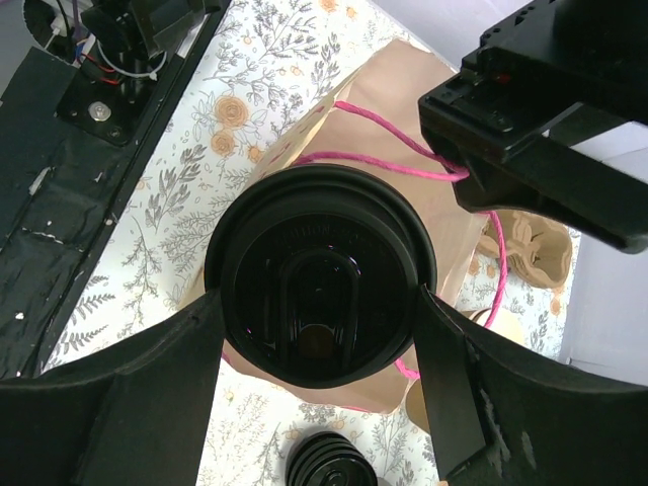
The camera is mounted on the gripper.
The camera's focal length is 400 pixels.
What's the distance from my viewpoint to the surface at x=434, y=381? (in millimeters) The camera is 121 millimeters from the surface at x=434, y=381.
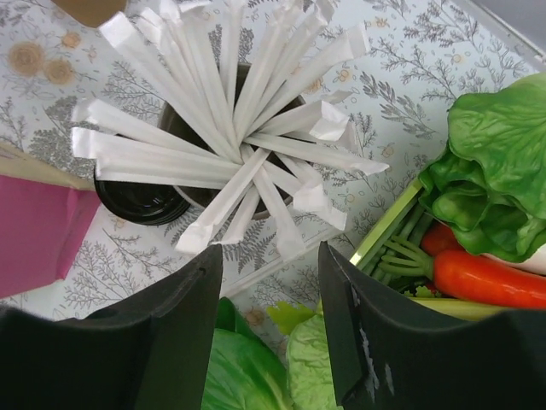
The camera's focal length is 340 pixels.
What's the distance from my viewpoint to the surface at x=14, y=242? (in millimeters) The camera is 261 millimeters from the surface at x=14, y=242.
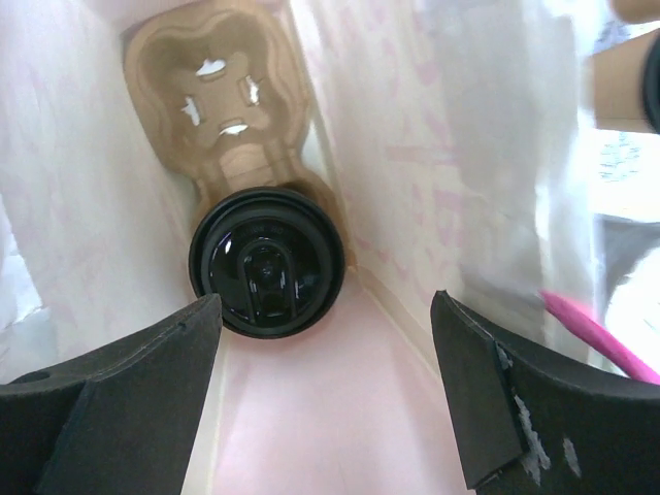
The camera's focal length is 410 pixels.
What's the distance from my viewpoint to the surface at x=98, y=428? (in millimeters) The camera is 71 millimeters from the surface at x=98, y=428.
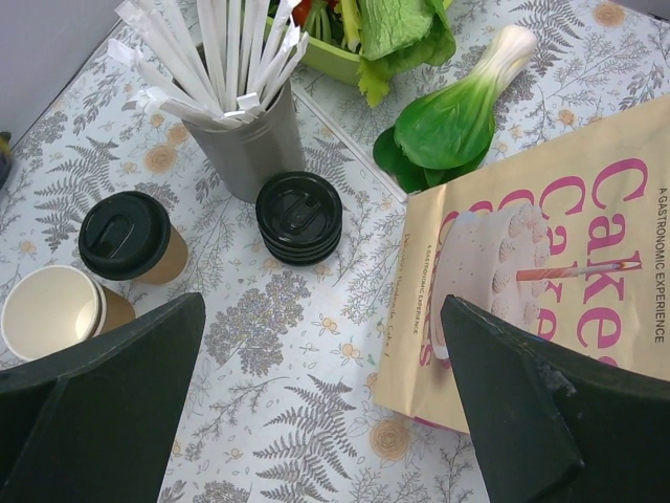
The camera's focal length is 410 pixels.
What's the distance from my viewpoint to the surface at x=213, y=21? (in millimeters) The camera is 354 millimeters from the surface at x=213, y=21.
